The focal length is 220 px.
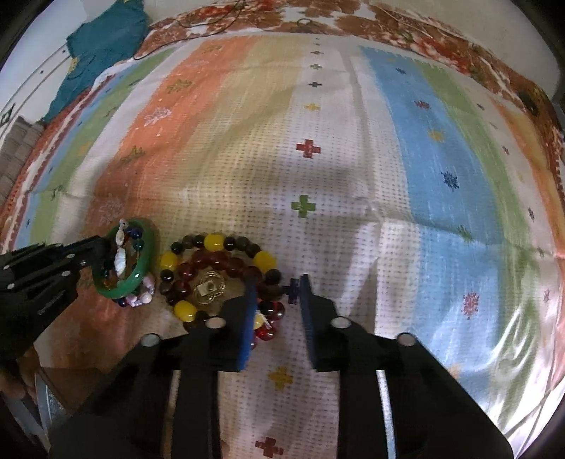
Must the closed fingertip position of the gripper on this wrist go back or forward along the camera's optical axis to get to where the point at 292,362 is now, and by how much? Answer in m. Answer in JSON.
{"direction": "back", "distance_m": 0.018}

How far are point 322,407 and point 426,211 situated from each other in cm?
15.6

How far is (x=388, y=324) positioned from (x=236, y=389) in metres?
0.10

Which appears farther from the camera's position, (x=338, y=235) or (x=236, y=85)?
(x=236, y=85)

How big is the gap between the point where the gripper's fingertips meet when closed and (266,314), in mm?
19

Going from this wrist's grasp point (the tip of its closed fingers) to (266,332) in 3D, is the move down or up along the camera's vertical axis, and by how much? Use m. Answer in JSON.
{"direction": "down", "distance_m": 0.022}

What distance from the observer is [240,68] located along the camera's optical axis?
237mm

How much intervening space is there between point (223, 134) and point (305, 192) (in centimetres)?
9.9

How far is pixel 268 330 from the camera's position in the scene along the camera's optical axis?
0.379 feet

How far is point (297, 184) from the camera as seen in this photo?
153 mm

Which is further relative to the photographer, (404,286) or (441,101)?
(441,101)

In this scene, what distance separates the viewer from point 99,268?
0.13 metres

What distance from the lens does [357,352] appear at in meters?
0.06

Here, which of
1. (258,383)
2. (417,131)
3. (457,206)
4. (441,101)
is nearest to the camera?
(258,383)

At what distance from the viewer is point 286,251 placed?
137 millimetres

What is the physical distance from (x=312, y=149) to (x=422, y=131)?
0.13 metres

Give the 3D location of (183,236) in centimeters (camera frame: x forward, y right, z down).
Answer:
(14.8, -7.2, 0.4)

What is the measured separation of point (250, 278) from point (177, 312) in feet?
0.17

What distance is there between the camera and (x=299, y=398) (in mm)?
101

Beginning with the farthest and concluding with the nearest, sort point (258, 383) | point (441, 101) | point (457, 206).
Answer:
1. point (441, 101)
2. point (457, 206)
3. point (258, 383)

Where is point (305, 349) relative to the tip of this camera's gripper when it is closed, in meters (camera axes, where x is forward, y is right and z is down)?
(-0.015, 0.013, 0.033)

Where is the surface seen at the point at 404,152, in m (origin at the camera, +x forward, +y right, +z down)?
(0.165, 0.110, -0.071)

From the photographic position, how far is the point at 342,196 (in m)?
0.15

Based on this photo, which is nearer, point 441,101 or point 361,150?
point 361,150

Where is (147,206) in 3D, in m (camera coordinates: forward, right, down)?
(0.161, -0.116, -0.021)

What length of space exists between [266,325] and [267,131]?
155mm

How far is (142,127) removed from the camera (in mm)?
203
